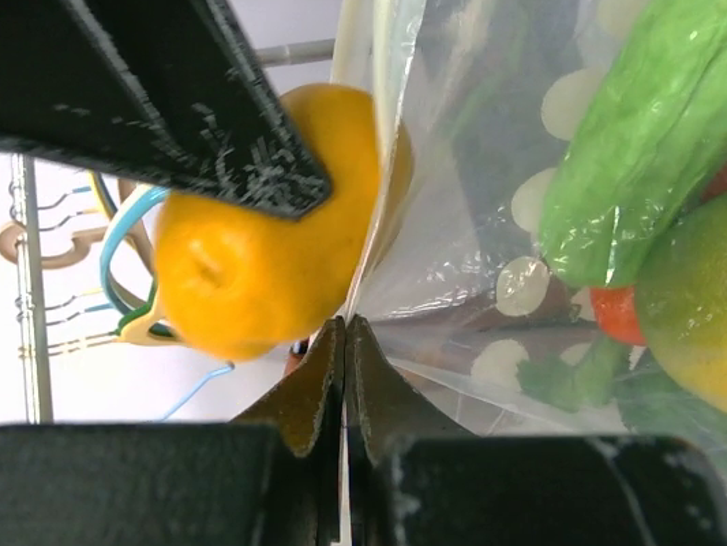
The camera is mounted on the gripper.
**Please report the distance between the lens and the point at 36,221. I need it in centimetres. Digits only.**
48.2

**Please estimate how far the point at 248,494 lies from the point at 214,89. I need it in centimetres. Digits only.**
9.9

**Let me know the depth of the point at 265,410. I need it in centimetres. Digits only.**
8.5

**between the point at 248,494 and the point at 726,276 which is further from camera**
point at 726,276

**How far does the point at 214,89 lie from the point of view of this shot? I need it in centimetres. Digits only.**
11.2

